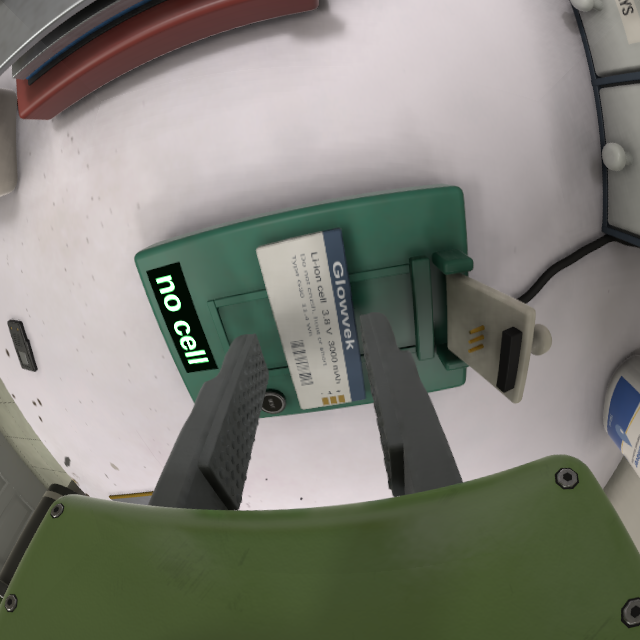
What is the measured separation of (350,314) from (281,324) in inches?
1.23

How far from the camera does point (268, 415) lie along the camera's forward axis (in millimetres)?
179

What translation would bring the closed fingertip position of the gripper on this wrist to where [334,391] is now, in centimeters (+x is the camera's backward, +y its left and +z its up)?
(-1.6, -1.1, -3.0)

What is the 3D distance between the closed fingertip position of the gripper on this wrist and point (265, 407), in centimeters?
5.6

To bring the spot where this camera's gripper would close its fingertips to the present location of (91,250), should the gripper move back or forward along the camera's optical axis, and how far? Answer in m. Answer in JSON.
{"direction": "forward", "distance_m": 0.020}

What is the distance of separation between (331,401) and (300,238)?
0.278ft

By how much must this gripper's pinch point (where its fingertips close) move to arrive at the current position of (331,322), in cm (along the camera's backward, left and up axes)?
(0.1, -0.8, 0.5)

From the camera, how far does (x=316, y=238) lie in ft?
0.422

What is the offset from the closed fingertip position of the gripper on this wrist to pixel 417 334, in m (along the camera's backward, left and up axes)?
(-0.002, -0.049, 0.000)

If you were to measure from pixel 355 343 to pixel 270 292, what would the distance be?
0.149 ft

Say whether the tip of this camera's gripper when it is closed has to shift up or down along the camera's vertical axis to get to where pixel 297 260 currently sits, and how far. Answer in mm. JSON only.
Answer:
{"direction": "up", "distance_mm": 31}

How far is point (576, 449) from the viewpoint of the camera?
24.8cm

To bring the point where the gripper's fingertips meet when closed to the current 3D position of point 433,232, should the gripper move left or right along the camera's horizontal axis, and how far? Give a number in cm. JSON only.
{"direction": "right", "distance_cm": 5.3}

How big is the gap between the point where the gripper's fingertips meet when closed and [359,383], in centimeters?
3.7

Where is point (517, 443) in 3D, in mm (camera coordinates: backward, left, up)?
(-236, -175, -109)

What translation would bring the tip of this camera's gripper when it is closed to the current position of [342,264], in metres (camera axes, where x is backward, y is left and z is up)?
(0.013, -0.013, 0.030)

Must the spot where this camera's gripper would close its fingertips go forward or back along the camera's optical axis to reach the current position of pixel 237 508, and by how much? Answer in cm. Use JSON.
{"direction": "back", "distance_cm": 6.7}

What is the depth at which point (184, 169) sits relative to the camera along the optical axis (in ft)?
0.485

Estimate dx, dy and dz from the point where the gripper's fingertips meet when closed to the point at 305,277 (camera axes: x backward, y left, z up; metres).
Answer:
(0.010, 0.003, 0.024)

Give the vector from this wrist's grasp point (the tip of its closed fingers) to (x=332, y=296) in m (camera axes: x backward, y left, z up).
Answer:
(0.007, -0.009, 0.017)
